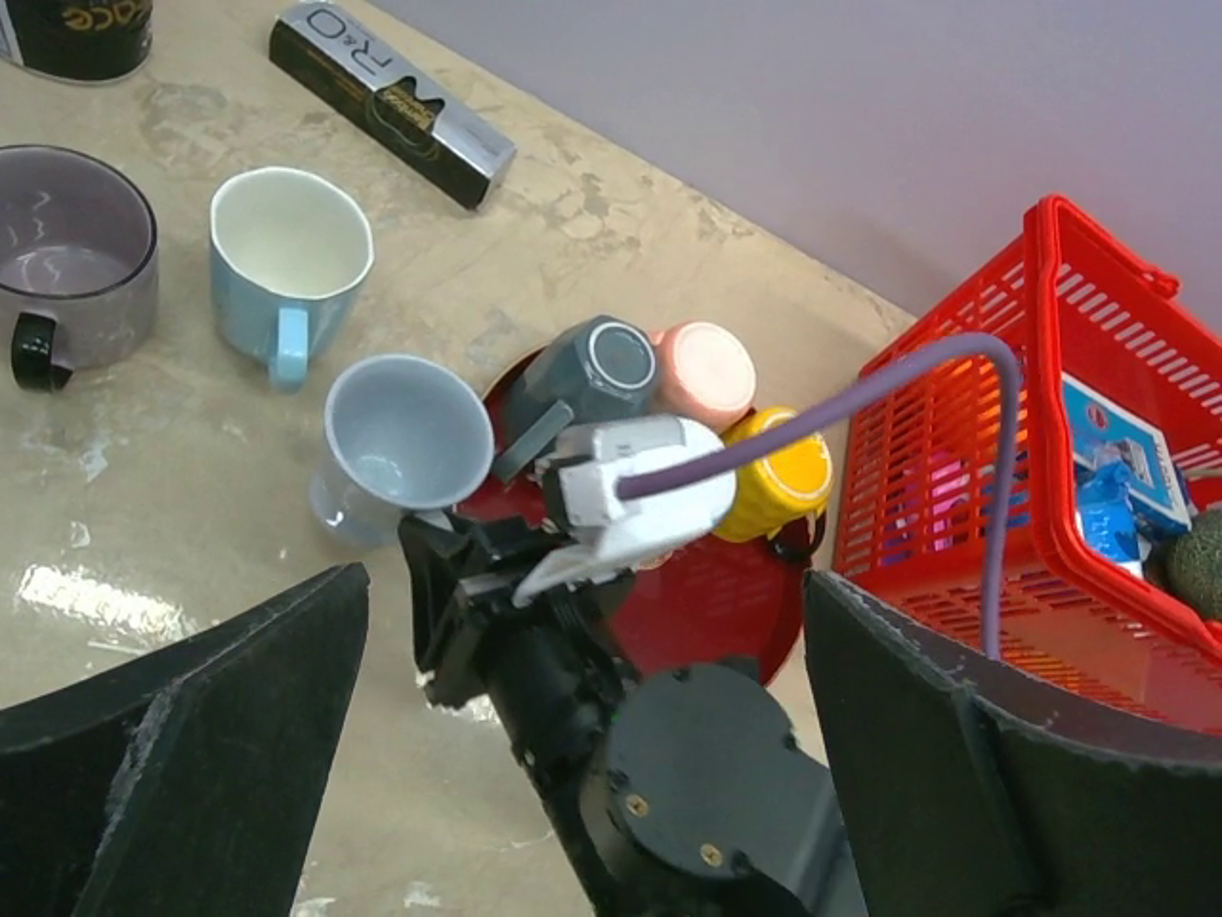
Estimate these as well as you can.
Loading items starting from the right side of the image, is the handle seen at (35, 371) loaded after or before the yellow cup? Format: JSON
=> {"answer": "after"}
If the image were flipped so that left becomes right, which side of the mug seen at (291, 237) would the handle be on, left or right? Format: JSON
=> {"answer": "right"}
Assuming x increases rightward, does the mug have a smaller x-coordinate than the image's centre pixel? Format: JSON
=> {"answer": "yes"}
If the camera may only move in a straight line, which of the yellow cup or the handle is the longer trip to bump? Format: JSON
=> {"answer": "the yellow cup"}
